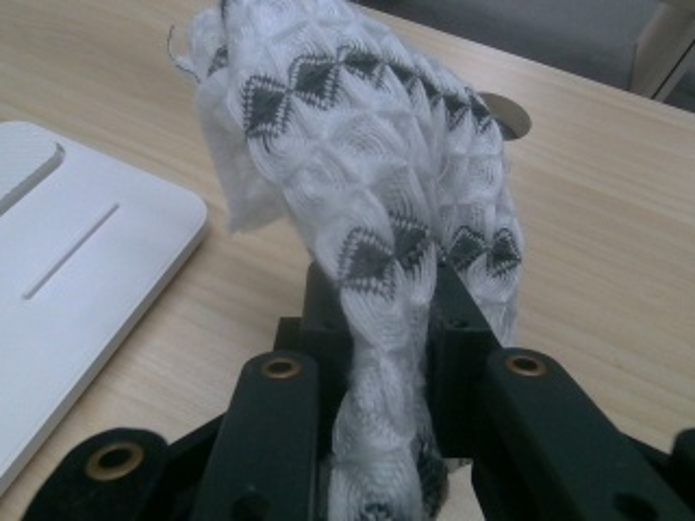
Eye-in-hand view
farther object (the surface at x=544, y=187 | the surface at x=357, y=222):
the surface at x=544, y=187
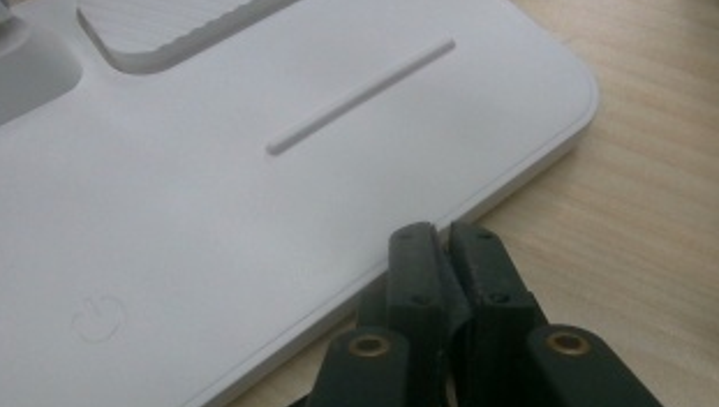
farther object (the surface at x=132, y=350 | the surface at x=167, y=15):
the surface at x=167, y=15
